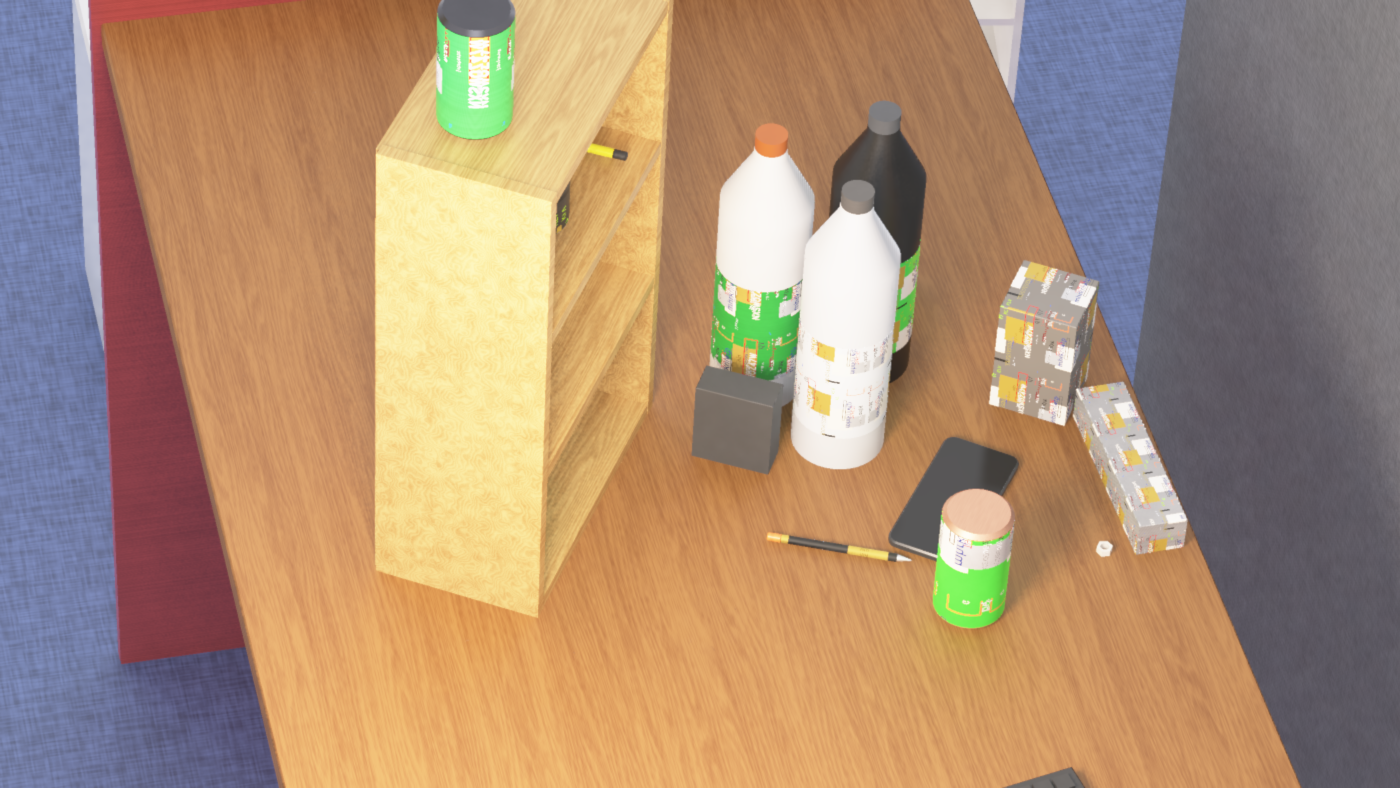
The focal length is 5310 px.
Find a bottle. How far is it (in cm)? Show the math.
Location: (761, 263)
Edges: (716, 259), (803, 266)
Size in pixels = √((803 − 716)² + (266 − 259)²) = 87 px
True size ≈ 8.2 cm
Distance = focal length × true size ÷ size in pixels = 5310 × 8.2 ÷ 87 = 500.5 cm
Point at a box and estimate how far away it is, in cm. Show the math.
Location: (1130, 468)
Edges: (1102, 480), (1157, 455)
Size in pixels = √((1157 − 1102)² + (480 − 455)²) = 60 px
True size ≈ 5.7 cm
Distance = focal length × true size ÷ size in pixels = 5310 × 5.7 ÷ 60 = 504.4 cm
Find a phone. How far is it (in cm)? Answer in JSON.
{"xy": [944, 482], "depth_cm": 497.7}
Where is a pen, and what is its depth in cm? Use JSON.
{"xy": [835, 547], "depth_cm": 491.1}
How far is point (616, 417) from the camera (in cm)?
501.4
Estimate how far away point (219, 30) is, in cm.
541.9
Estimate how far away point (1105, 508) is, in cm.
497.3
